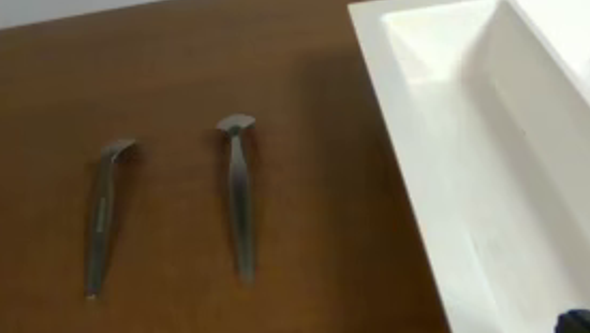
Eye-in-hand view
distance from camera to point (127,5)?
60.5 centimeters
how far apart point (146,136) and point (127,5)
21.9 centimeters
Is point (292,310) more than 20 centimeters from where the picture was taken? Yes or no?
Yes
